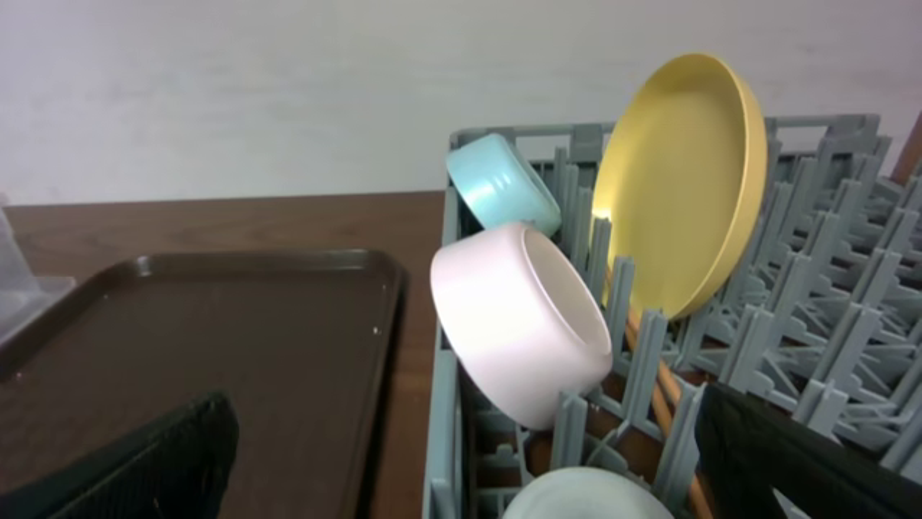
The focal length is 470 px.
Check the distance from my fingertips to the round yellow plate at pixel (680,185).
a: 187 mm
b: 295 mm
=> b
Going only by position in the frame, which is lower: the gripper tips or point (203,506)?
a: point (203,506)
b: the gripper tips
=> a
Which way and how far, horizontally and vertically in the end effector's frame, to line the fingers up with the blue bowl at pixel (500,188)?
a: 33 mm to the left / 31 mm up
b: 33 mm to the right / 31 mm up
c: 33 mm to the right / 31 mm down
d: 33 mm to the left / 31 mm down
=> c
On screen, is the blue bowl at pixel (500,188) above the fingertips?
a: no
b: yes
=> b
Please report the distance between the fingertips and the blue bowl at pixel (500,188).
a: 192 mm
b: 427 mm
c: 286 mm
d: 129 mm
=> c
